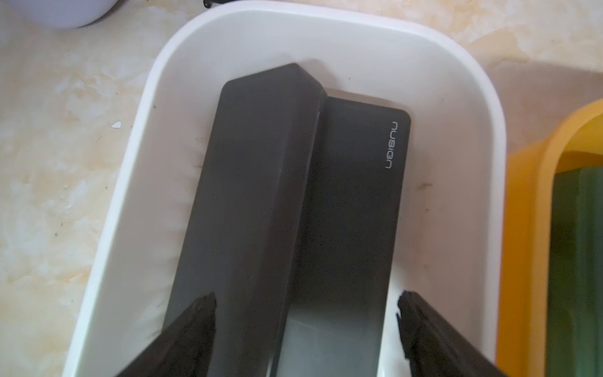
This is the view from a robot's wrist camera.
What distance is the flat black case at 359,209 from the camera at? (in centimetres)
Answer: 13.5 centimetres
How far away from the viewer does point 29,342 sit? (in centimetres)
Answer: 16.4 centimetres
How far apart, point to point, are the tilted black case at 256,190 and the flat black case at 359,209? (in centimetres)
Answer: 5.9 centimetres
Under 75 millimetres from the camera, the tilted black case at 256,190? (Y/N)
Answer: N
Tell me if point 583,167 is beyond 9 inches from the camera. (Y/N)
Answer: N
